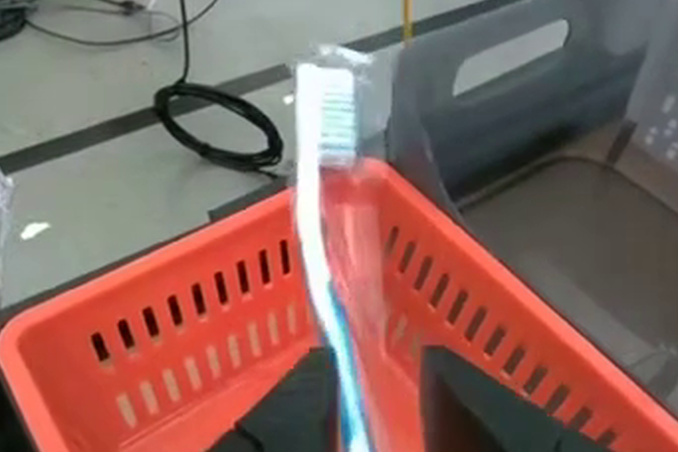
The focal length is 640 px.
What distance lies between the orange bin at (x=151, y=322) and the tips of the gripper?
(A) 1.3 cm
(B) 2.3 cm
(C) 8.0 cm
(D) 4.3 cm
(C) 8.0 cm
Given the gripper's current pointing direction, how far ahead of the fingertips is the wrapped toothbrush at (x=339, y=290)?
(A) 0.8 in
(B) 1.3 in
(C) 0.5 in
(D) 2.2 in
(D) 2.2 in
